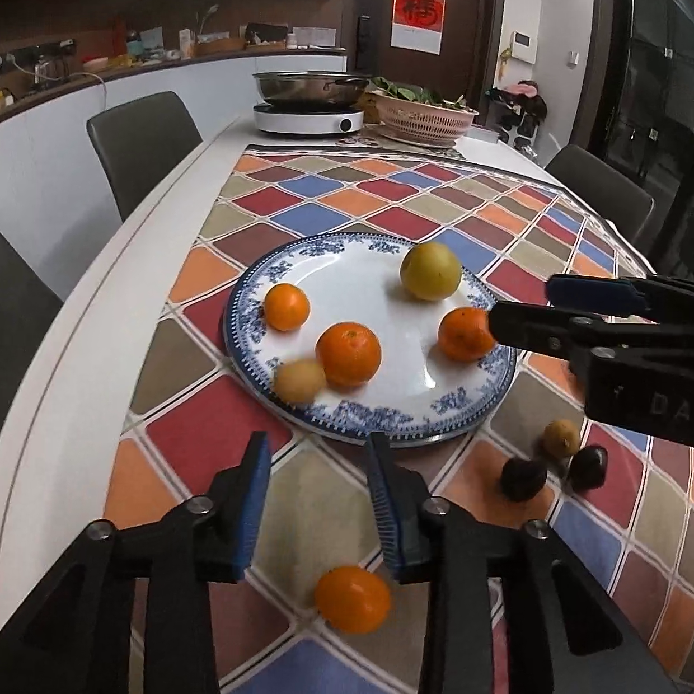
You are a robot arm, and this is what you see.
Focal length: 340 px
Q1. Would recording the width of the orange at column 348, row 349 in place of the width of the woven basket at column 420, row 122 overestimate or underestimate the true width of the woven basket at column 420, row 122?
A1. Underestimate

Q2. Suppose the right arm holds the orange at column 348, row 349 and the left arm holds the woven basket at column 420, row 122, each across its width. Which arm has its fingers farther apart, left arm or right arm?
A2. Left arm

